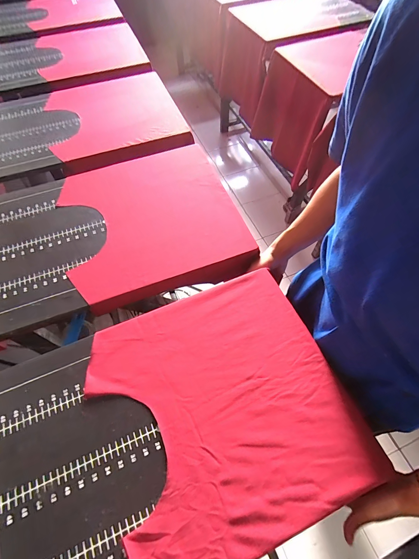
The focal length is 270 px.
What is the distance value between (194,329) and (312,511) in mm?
323

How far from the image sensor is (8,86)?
3.317 feet

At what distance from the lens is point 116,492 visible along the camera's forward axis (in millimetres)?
402

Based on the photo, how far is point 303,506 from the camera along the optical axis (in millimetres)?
391

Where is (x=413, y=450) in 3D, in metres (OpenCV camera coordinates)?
(0.431, 0.361, 0.579)

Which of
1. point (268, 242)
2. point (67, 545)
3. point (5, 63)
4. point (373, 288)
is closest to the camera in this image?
point (373, 288)

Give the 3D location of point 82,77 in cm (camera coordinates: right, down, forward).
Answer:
(-49.3, -78.5, 106.7)

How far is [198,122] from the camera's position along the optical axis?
242.5 cm

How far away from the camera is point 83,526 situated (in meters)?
0.38

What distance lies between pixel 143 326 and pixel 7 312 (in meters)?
0.28

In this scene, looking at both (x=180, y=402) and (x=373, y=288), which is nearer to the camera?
(x=373, y=288)

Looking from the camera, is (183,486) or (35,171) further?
(35,171)

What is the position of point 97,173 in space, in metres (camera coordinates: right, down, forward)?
(-0.305, -0.287, 0.745)

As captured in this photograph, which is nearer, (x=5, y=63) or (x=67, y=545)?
(x=67, y=545)

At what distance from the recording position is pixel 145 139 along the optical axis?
0.83 metres

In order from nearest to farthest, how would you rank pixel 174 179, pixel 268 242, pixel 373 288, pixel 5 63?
pixel 373 288 → pixel 174 179 → pixel 5 63 → pixel 268 242

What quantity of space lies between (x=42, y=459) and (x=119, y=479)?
0.13 m

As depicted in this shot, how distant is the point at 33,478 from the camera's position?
41.3cm

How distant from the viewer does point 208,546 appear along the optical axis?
37.2cm

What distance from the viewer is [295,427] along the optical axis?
17.32 inches

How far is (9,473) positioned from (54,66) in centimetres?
133.1

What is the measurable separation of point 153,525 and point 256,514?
0.476 feet

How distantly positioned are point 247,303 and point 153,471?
0.32 meters
